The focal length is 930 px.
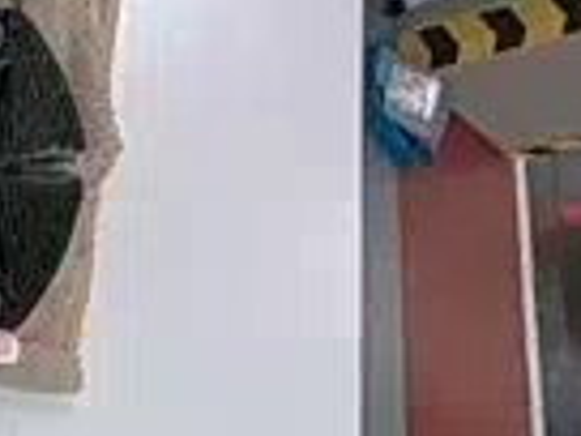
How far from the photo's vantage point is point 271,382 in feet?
1.44

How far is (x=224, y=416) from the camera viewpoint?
40.8 centimetres

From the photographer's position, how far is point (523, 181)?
3.31 meters

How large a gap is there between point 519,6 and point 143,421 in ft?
7.03

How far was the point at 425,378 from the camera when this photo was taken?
2.39 meters

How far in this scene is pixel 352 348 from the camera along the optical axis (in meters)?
0.50

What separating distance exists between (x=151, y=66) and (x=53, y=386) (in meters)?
0.15

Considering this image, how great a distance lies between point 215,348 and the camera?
0.41m

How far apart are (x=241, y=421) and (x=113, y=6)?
0.605ft

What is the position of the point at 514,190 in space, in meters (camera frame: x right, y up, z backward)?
(0.793, 0.099, -3.202)

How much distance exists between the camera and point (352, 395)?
0.49 meters

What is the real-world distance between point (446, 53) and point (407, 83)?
240mm

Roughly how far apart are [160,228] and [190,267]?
0.075 feet

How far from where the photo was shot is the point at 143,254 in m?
0.38

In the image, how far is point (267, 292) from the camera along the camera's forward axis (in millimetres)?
447

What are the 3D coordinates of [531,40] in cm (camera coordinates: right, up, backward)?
(63.2, 46.3, -235.0)

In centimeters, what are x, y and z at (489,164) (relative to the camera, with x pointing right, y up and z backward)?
(66.3, 17.8, -302.6)
